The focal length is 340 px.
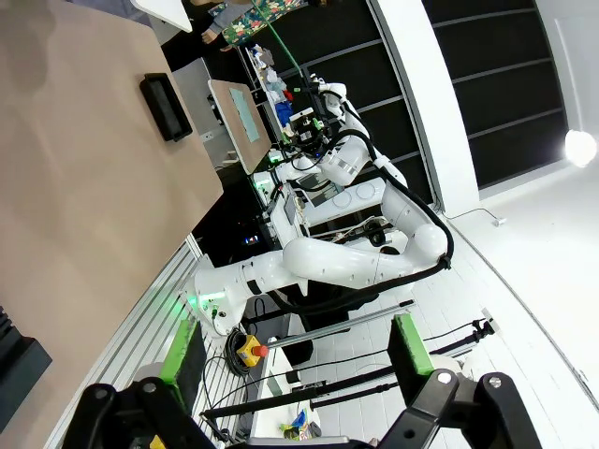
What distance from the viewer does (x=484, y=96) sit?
4231 millimetres

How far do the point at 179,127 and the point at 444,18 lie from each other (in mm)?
4666

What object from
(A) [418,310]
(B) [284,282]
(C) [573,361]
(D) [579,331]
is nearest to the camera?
(B) [284,282]

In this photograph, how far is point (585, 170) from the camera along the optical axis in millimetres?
3992

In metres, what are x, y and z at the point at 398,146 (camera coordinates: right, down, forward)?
(1.422, -1.193, 4.608)

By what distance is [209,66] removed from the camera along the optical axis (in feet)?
13.500

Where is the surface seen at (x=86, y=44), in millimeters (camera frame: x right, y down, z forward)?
(-427, -374, 514)

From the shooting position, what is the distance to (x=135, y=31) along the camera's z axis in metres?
0.736

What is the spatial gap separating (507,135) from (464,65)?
130.0cm

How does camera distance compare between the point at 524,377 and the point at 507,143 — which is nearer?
the point at 524,377

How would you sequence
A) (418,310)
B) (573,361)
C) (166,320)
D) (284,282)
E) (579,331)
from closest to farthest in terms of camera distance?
(166,320) < (284,282) < (573,361) < (579,331) < (418,310)

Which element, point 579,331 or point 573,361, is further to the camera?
point 579,331

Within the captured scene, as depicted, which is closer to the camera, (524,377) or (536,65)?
(524,377)

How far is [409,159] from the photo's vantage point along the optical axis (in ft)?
15.300

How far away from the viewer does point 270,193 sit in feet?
6.789

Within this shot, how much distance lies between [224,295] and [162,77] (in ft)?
2.050

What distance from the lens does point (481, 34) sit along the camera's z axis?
3.859 m

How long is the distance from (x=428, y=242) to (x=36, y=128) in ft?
2.797

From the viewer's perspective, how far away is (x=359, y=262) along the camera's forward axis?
0.842m

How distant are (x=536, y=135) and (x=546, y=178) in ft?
2.359

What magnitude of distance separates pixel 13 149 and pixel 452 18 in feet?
17.077

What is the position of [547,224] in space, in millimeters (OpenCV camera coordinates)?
(3134, -73, 3454)

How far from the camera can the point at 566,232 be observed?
3153 mm
